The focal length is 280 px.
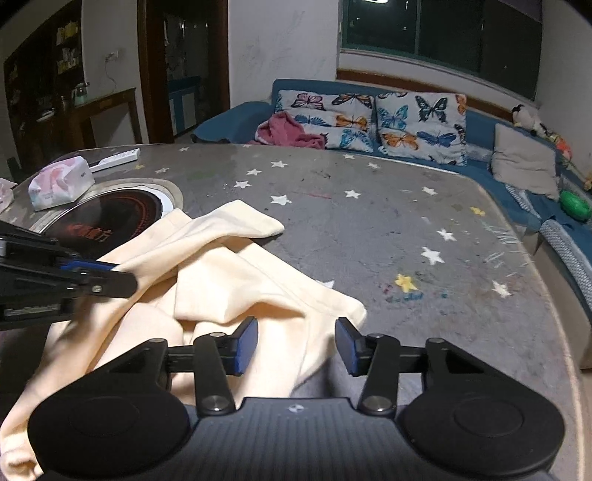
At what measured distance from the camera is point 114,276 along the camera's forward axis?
150 millimetres

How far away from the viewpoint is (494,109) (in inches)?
60.11

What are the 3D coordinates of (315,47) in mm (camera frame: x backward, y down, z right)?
(-1447, -1395, 125)

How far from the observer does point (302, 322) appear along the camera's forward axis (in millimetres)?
174

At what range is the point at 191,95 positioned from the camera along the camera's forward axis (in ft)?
8.956

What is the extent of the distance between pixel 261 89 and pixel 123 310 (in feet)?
6.424

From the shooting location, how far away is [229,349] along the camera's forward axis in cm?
9.2

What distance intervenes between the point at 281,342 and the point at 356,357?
85mm

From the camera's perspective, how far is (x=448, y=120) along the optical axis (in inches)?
53.29

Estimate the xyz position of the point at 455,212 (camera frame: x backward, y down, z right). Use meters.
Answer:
(-0.337, -0.061, 0.223)

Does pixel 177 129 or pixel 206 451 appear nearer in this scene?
pixel 206 451

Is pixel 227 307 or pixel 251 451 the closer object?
pixel 251 451

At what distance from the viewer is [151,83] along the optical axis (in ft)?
5.751

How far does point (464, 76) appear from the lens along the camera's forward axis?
1615 mm

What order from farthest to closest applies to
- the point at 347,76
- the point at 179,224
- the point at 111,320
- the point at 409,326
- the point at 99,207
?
the point at 347,76
the point at 99,207
the point at 179,224
the point at 409,326
the point at 111,320

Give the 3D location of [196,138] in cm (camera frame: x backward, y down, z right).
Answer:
(-107.9, -52.0, -44.5)

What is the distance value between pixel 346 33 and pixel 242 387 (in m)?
2.648

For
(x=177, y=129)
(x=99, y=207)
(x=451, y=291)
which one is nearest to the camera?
(x=451, y=291)

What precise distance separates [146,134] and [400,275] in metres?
2.550

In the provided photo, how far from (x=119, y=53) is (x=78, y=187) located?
2.315m

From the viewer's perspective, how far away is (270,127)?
135.6 cm

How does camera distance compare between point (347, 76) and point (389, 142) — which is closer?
point (389, 142)

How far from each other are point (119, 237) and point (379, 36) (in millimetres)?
2576
